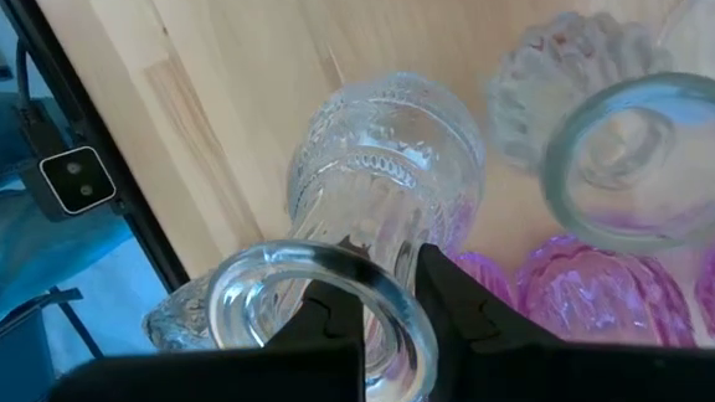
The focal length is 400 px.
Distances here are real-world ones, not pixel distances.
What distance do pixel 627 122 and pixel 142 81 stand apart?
297mm

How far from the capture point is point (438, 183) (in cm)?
13.4

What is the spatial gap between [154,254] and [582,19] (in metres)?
0.347

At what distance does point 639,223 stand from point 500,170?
0.224 ft

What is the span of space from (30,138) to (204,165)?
120mm

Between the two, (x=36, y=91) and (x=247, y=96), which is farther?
(x=36, y=91)

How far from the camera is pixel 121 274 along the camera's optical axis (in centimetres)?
164.6

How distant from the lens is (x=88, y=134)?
0.306 m

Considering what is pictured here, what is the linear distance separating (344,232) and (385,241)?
0.011m

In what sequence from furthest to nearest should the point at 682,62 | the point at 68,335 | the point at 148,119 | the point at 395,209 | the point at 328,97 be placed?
the point at 68,335, the point at 148,119, the point at 328,97, the point at 682,62, the point at 395,209

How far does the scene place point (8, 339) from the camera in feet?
5.868

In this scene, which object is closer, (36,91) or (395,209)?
(395,209)

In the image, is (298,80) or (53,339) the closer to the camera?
(298,80)

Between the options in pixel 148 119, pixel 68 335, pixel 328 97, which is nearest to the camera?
pixel 328 97

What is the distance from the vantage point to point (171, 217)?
330mm

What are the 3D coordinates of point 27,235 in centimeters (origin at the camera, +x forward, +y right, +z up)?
(58.8, -50.0, -5.2)

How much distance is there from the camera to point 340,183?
120mm

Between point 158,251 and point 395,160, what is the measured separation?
0.293 m

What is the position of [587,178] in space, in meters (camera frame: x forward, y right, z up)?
(0.191, 0.108, 0.011)

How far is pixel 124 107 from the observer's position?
29.7 centimetres

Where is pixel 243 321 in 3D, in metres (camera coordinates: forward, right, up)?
(0.104, -0.030, -0.032)

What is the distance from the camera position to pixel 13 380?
1803 mm

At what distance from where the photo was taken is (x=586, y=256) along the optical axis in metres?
0.194
